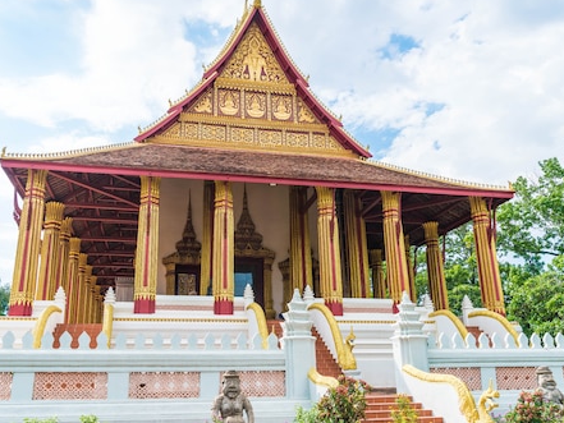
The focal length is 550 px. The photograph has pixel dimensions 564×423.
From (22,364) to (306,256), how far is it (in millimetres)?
10703

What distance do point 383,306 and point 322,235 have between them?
2438 mm

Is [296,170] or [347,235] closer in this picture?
[296,170]

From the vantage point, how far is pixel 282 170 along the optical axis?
14.6m

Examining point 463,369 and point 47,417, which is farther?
point 463,369

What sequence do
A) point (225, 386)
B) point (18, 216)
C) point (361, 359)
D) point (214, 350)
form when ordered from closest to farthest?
point (225, 386), point (214, 350), point (361, 359), point (18, 216)

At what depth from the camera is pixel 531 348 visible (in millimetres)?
9499

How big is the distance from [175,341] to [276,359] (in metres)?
1.52

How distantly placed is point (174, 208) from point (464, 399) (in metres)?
12.0

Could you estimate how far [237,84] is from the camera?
17560 millimetres

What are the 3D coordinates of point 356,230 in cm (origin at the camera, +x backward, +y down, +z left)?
(-1765, 62, -237)

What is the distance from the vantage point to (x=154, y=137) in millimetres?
16267

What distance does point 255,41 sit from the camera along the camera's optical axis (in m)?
18.3

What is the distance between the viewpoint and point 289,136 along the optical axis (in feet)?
57.3

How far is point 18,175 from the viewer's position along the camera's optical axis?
45.3ft

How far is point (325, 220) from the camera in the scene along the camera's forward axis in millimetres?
14780

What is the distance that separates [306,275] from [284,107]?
5469 millimetres

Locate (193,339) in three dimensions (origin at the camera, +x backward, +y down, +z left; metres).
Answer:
(-8.29, 1.96, 1.36)

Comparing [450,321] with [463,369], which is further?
[450,321]

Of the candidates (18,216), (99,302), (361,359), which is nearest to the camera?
(361,359)

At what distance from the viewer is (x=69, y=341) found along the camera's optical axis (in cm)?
763

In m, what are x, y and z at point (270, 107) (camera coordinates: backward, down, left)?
(-17.62, -3.34, 0.38)

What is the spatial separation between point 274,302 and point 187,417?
1008 cm
